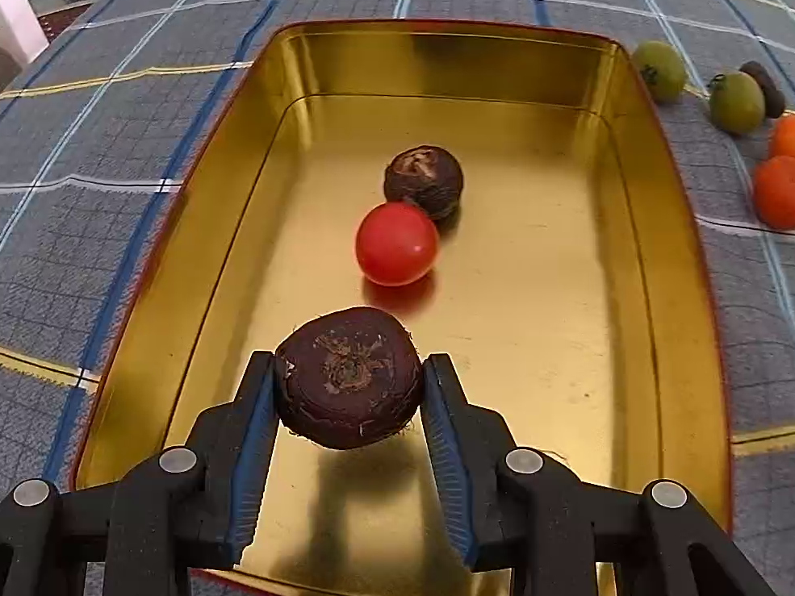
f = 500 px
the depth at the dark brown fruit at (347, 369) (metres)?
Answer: 0.106 metres
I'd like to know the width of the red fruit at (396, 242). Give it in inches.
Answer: 1.2 inches
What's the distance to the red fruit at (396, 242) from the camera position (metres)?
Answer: 0.174 metres
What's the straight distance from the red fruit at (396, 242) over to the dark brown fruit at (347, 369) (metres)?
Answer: 0.076 metres
